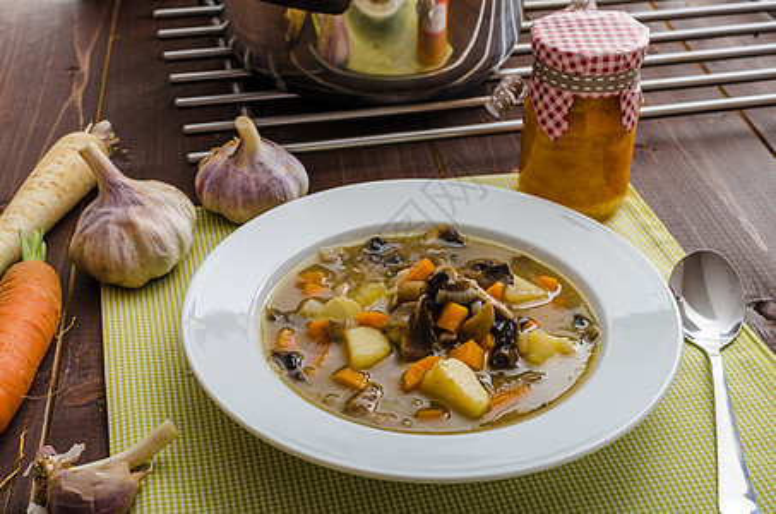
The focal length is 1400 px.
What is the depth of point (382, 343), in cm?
65.2
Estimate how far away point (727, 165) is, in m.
0.832
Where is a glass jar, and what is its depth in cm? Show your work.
Position in the image: (583, 108)
Opposite edges: (571, 208), (593, 11)
Span in pixels = √((593 − 571)² + (208 − 11)²) = 198 px
Physical span ≈ 10.5 cm
Depth = focal length × physical span ÷ span in pixels = 1400 × 10.5 ÷ 198 = 74.2 cm
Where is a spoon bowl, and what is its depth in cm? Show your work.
Position in the image: (708, 298)
Opposite edges: (698, 252), (720, 348)
Span in pixels = √((720 − 698)² + (348 − 252)²) = 98 px
Physical span ≈ 4.9 cm
Depth = focal length × physical span ÷ span in pixels = 1400 × 4.9 ÷ 98 = 70.0 cm
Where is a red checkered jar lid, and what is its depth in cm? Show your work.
Position in the image: (586, 64)
Opposite edges: (531, 101), (641, 24)
Span in pixels = √((641 − 531)² + (101 − 24)²) = 134 px
Physical span ≈ 7.0 cm
Depth = focal length × physical span ÷ span in pixels = 1400 × 7.0 ÷ 134 = 73.1 cm
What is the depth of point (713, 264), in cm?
71.0
